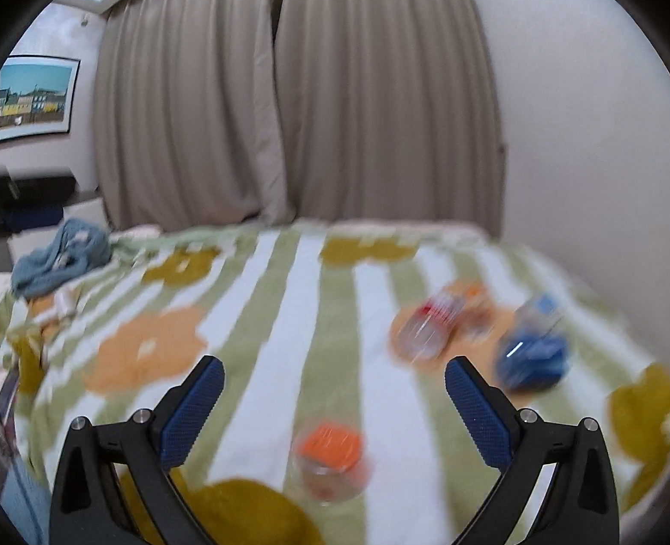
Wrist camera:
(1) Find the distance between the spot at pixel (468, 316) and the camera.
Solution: About 34.3 cm.
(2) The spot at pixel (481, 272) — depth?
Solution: About 48.1 cm.
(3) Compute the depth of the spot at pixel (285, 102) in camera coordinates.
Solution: About 95.4 cm.
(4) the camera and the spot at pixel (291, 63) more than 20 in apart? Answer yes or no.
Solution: Yes.
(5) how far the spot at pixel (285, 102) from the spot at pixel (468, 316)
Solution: About 108.0 cm.
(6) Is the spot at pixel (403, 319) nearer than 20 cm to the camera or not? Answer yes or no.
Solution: No.
